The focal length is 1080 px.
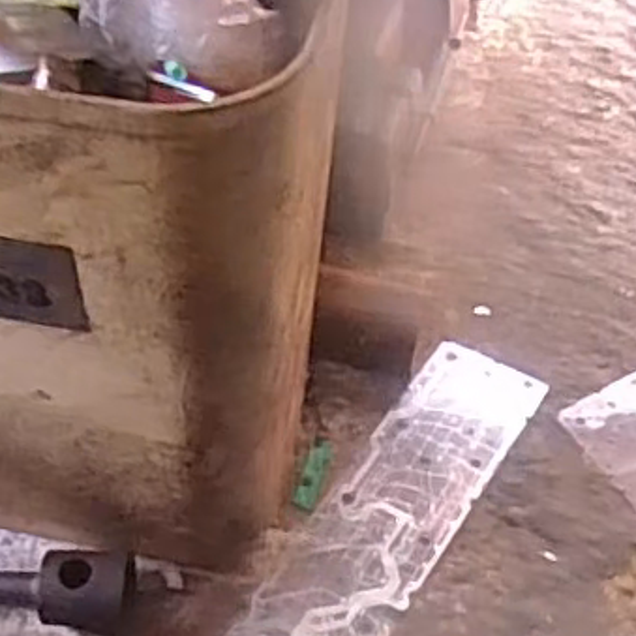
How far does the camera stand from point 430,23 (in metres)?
1.15

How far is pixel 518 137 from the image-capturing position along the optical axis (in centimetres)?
124.5

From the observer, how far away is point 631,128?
1.26 m

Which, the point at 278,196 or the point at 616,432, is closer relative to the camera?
the point at 278,196

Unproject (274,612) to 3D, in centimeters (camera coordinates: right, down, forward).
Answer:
(-3.5, 24.0, 86.6)

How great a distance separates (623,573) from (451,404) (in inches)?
8.49

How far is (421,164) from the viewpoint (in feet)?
3.98

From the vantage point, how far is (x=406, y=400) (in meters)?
1.00

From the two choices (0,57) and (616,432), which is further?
(616,432)

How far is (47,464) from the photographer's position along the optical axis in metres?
0.77

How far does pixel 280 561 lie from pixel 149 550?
117 mm

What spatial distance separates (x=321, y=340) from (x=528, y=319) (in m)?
0.21

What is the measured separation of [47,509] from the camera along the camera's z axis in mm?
842

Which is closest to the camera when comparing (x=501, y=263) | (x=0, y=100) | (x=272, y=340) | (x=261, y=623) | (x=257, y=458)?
(x=0, y=100)

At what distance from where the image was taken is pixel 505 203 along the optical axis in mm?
1172

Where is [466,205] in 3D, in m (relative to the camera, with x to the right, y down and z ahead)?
(0.161, -0.121, 1.176)

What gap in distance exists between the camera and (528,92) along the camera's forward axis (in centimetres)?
129.2

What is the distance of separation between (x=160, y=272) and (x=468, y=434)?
48.0 centimetres

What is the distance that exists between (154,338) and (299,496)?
34.6cm

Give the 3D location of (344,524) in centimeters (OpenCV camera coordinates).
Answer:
(2.3, 17.8, 91.9)

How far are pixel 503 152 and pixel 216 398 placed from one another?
649 millimetres

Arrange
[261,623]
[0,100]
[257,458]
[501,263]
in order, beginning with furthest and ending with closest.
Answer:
[501,263] > [261,623] > [257,458] > [0,100]

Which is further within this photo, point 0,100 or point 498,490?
point 498,490
